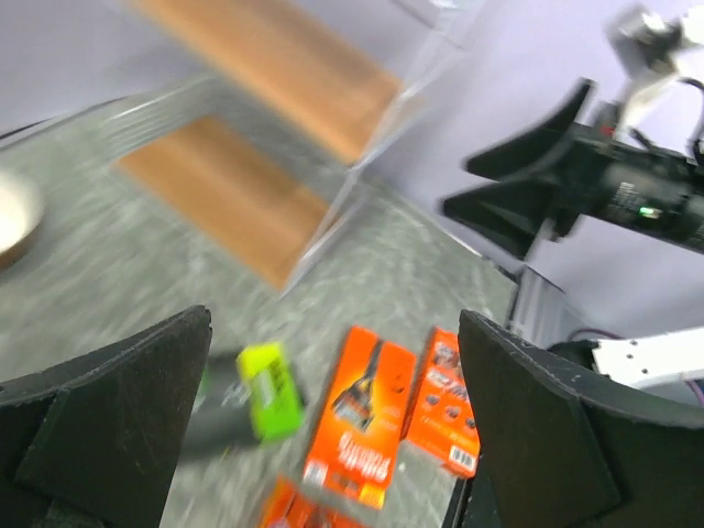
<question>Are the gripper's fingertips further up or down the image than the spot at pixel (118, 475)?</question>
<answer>up</answer>
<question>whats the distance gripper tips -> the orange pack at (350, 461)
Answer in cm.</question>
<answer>38.6 cm</answer>
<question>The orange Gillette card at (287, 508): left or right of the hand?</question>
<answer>left</answer>
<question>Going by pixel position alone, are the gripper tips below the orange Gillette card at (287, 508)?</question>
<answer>no</answer>
